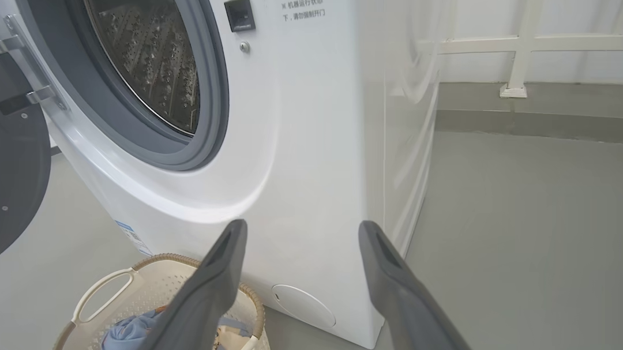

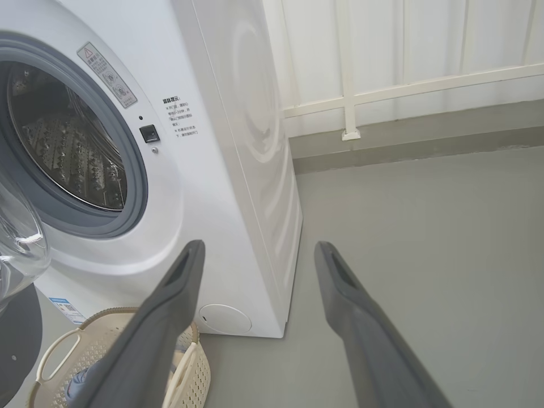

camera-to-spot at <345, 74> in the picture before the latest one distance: 201 millimetres.
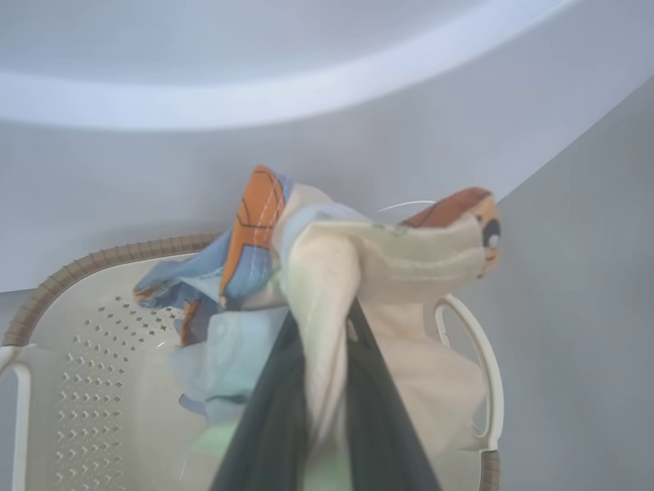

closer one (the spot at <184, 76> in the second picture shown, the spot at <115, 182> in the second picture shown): The spot at <184, 76> in the second picture shown.
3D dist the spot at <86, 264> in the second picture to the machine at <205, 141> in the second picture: 421 millimetres.
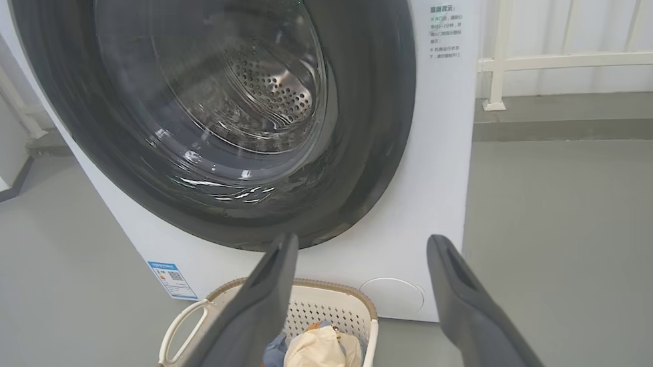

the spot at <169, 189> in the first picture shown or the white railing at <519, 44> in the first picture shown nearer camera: The spot at <169, 189> in the first picture shown.
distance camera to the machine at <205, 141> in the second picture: 349 millimetres.
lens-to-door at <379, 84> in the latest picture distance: 325 millimetres.
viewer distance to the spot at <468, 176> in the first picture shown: 781 millimetres.
